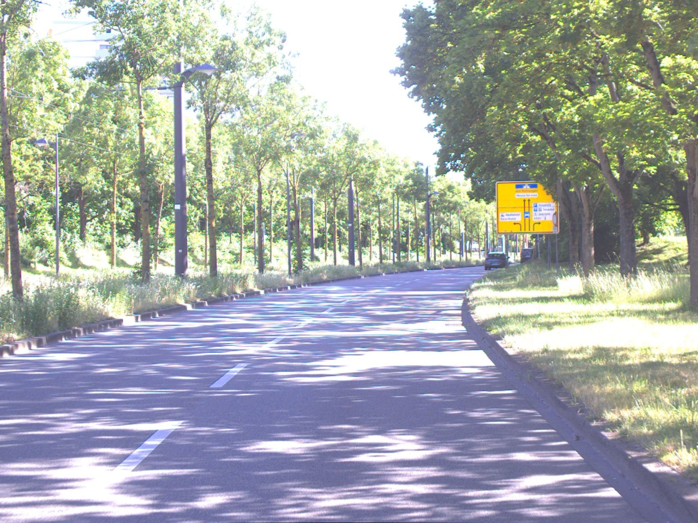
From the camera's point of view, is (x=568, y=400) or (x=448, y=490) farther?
(x=568, y=400)

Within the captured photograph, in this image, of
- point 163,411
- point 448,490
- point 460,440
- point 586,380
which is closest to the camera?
point 448,490

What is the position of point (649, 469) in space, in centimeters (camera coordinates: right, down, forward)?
(188, 129, 933)

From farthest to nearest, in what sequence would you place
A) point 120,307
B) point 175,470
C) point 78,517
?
point 120,307 → point 175,470 → point 78,517

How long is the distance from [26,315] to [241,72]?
84.2 feet

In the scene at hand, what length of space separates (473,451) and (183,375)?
269 inches

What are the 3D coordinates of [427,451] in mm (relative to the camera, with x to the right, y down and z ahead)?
(573, 1373, 10873)

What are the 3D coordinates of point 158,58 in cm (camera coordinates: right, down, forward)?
(-451, -477, 3532)

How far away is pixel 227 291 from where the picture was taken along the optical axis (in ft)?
134

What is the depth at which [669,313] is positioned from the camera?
26.1m

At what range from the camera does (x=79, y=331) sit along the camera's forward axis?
23.3 meters

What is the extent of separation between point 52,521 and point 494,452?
3.82 metres

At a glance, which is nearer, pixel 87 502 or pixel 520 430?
pixel 87 502

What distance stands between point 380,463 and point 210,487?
1473 millimetres

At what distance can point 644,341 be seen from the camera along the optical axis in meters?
19.8

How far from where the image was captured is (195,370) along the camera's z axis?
58.2ft

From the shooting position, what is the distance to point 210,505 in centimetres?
865

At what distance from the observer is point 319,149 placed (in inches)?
2532

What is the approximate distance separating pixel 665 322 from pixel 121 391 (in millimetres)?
11785

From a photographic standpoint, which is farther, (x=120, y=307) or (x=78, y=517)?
(x=120, y=307)

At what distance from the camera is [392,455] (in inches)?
420

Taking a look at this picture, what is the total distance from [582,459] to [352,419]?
2848 mm

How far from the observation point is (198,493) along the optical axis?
9066 millimetres
